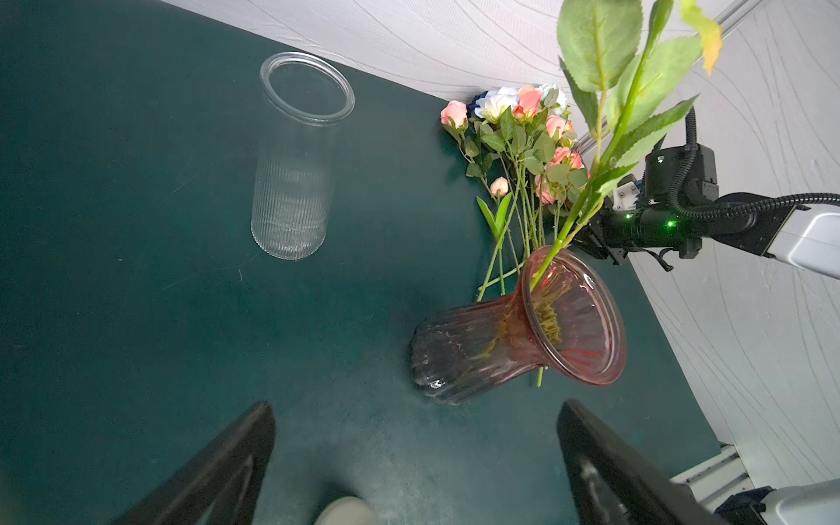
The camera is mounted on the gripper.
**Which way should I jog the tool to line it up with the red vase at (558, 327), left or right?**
Right.

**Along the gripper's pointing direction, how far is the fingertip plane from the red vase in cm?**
13.2 cm.

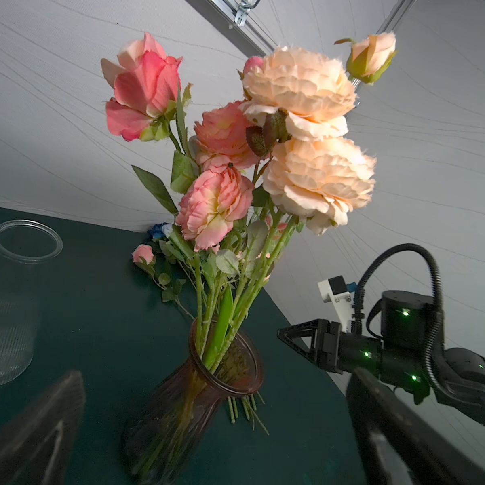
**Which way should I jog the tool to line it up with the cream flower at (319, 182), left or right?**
Right.

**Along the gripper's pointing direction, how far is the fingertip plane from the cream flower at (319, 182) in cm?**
10.7 cm.

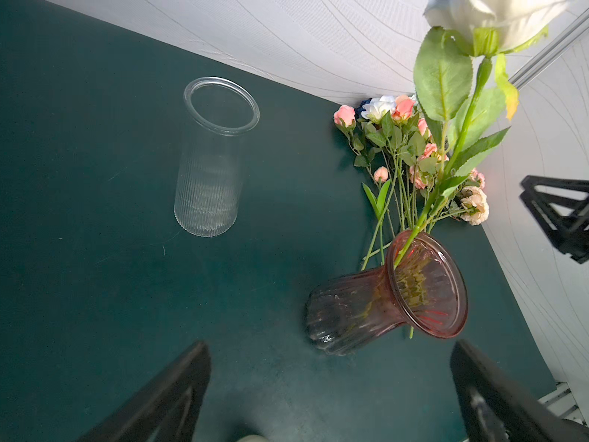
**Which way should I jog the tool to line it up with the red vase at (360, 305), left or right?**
Right.

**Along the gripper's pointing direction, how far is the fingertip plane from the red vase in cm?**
14.5 cm.

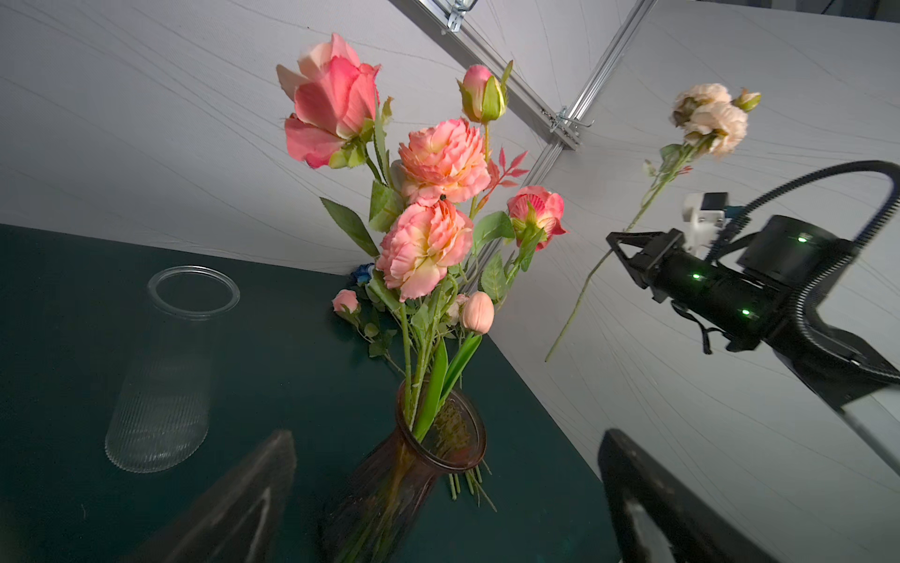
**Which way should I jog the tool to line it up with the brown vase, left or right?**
Left.

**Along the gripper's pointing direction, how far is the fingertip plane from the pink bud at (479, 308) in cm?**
21.3 cm.

